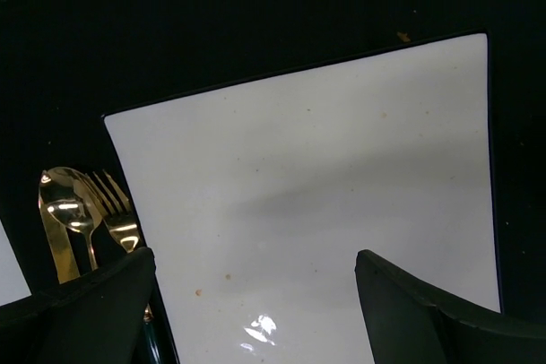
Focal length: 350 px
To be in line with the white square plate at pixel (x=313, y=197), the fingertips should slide 3 cm to the right.
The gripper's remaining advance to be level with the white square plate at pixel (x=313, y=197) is 7 cm.
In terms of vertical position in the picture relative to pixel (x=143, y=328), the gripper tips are further up.
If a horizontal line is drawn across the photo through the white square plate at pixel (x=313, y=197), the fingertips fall below it.
